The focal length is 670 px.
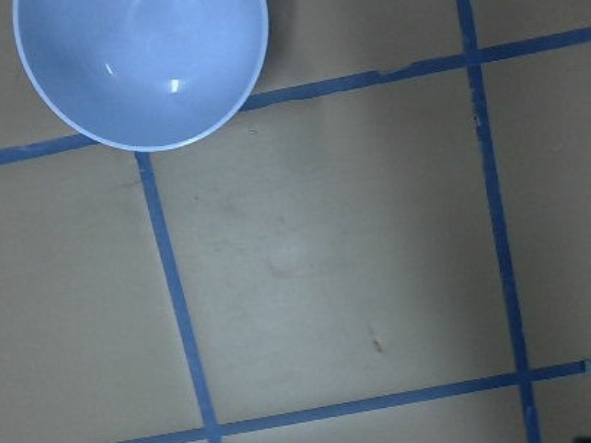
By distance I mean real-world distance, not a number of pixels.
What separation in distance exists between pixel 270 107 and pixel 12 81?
18.0 cm

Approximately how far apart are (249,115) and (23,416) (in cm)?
29.0

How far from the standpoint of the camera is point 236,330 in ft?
1.64

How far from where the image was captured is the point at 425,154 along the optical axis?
1.540 feet

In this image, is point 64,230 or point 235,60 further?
point 64,230

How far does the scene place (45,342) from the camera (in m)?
0.51

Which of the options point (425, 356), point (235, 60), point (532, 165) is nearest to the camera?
point (235, 60)

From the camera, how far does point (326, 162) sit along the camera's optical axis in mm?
473

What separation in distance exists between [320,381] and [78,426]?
190 mm

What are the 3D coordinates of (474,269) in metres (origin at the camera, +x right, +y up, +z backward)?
(0.129, -0.035, -0.484)

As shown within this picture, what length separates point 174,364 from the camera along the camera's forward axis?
0.51m

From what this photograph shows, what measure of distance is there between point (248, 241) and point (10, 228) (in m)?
0.17

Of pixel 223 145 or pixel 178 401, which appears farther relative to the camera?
pixel 178 401

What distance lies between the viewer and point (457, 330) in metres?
0.49

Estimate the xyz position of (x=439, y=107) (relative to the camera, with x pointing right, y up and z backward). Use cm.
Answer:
(10.0, 7.9, -46.2)

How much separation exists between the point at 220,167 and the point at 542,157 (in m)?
0.23

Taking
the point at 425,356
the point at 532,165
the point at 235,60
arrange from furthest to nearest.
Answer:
the point at 425,356, the point at 532,165, the point at 235,60

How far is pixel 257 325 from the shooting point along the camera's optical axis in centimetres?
49.9

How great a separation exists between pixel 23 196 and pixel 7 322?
0.10 m

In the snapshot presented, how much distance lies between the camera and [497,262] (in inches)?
19.00

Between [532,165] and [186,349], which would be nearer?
[532,165]

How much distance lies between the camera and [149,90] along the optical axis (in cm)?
45.4

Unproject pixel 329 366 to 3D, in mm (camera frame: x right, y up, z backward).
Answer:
(26, -109, -504)
